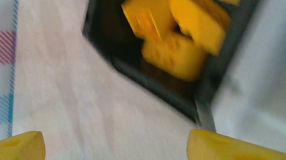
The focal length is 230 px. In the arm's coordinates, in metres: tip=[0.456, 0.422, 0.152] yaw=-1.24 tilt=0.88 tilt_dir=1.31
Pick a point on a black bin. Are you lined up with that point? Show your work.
Black bin: pixel (103, 5)
Spot straight below the gripper: (227, 97)
Gap right in the image ≈ -0.071 m
Gap up in the image ≈ 0.077 m
Image right, in the arm's axes = (cos(yaw), sin(yaw)) = (cos(-1.24), sin(-1.24)) = (0.325, -0.946)
Image up, in the arm's axes = (-sin(yaw), cos(yaw)) = (0.946, 0.325)
Move = gap right * image right + gap up * image up = -0.071 * (0.325, -0.946) + 0.077 * (0.946, 0.325) = (0.050, 0.092) m
Goal = tip + move = (0.456, 0.422) + (0.050, 0.092) = (0.506, 0.514) m
Length of the move = sqrt(0.050^2 + 0.092^2) = 0.105 m
Lined up (within 0.02 m)? 0.105 >= 0.02, so no
